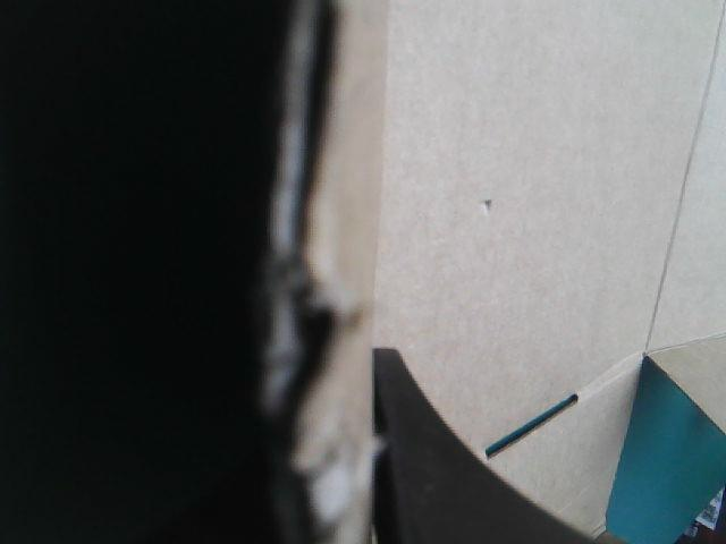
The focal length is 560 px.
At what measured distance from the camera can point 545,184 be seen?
16.1cm

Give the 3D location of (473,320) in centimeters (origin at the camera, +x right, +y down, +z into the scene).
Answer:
(3.2, 2.1, 15.8)

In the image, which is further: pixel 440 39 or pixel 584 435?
pixel 584 435

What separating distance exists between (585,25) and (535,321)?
0.09 metres

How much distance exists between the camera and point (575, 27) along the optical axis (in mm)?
150

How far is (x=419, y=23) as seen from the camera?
0.383 feet

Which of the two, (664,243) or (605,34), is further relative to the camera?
(664,243)

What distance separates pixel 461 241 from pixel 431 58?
1.86 inches

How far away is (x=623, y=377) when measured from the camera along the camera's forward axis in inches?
9.20

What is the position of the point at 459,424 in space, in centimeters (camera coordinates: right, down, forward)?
(3.0, 5.4, 16.7)

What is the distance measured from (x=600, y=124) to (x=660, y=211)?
63 mm

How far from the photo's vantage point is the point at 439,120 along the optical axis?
0.421 feet

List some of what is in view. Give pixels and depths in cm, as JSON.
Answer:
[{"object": "brown box", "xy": [534, 170], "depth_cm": 15.6}]

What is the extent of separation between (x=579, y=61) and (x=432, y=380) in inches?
3.78

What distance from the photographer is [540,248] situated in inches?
6.64

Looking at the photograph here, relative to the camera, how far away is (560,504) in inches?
9.01

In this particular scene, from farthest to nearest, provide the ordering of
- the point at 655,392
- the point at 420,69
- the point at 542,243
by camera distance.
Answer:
the point at 655,392 → the point at 542,243 → the point at 420,69

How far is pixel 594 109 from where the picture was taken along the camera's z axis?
0.545 ft
